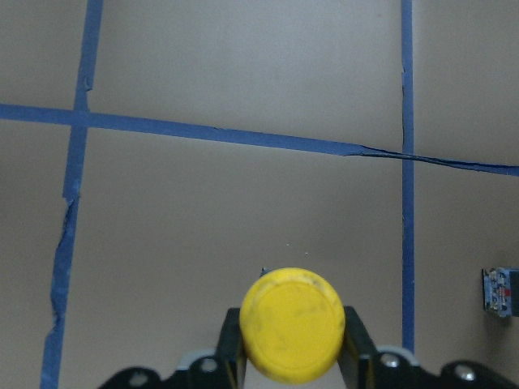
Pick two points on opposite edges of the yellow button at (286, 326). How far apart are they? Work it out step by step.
Actual span: about 3.8 cm
Opposite edges: (243, 338), (344, 312)
Apparent span = sqrt((344 - 243)^2 + (338 - 312)^2) = 104 px
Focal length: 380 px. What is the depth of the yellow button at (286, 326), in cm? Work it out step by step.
Depth = focal length * actual span / apparent span = 380 * 3.8 / 104 = 13.9 cm
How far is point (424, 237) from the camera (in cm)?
29.1
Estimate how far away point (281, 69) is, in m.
0.28
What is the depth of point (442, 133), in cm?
30.5
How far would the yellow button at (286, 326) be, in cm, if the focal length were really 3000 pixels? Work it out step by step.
Depth = focal length * actual span / apparent span = 3000 * 3.8 / 104 = 109.6 cm
